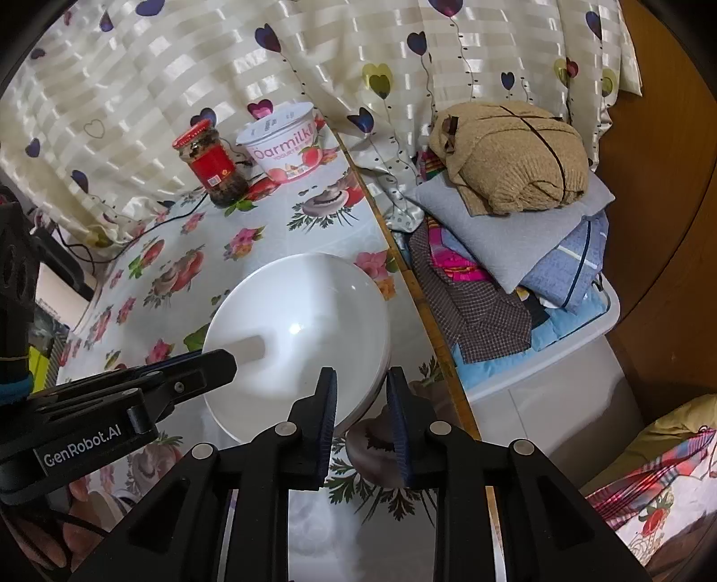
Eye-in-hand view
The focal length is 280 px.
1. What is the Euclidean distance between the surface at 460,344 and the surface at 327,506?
The vector from the surface at 460,344 to the surface at 327,506 has a length of 0.376 metres.
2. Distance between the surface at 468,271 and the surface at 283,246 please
The surface at 468,271 and the surface at 283,246 sit about 0.343 metres from each other.
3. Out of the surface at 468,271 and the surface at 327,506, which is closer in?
Comparing the surface at 468,271 and the surface at 327,506, the smaller distance from the camera belongs to the surface at 327,506.
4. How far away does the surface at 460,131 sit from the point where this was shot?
The surface at 460,131 appears at a camera distance of 0.359 metres.
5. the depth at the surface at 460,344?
In camera coordinates, the surface at 460,344 has a depth of 0.452 metres.
